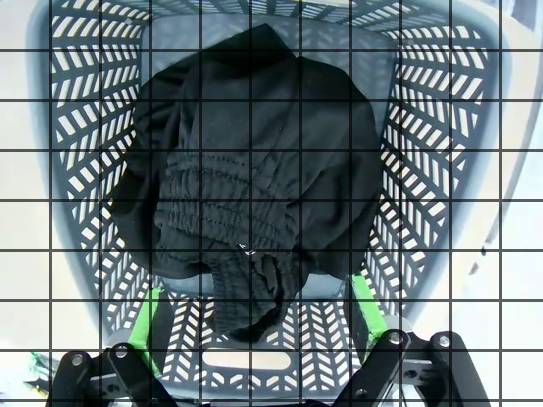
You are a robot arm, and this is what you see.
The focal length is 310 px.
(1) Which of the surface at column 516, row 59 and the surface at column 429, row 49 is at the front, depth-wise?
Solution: surface at column 429, row 49
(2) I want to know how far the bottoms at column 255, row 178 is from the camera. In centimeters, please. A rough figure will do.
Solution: 16
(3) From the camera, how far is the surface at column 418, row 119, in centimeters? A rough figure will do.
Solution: 18
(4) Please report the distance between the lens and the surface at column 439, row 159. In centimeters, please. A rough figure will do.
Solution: 16
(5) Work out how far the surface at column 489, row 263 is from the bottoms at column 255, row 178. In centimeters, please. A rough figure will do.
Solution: 163
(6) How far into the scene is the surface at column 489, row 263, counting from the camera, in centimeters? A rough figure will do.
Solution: 130
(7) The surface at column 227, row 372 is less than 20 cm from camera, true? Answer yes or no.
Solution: No.
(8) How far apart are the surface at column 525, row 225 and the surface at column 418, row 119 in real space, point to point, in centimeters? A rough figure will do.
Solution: 143
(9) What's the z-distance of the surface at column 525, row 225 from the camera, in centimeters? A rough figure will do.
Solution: 110
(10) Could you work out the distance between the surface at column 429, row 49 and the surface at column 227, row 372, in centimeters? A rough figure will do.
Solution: 31
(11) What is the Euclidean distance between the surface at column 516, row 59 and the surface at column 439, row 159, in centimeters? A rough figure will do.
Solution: 18
